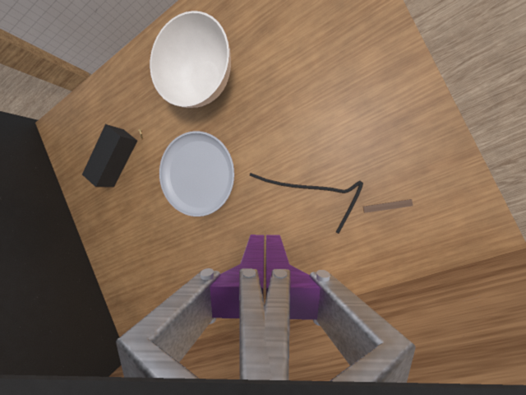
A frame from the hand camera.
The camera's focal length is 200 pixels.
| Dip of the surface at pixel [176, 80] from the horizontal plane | 47° |
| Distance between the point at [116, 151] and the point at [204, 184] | 8.5 inches |
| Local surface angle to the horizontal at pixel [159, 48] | 76° |
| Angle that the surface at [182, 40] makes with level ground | 59° |
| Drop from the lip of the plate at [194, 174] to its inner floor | 0.5 inches |
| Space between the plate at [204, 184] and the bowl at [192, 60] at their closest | 1.8 inches |
